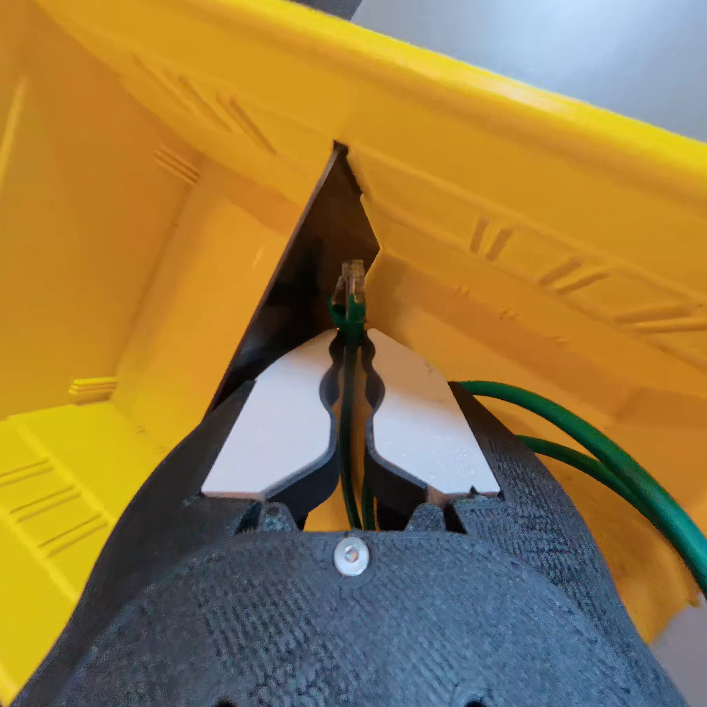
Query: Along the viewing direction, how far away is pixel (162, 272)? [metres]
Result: 0.197 m
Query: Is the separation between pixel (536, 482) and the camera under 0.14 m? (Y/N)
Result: Y
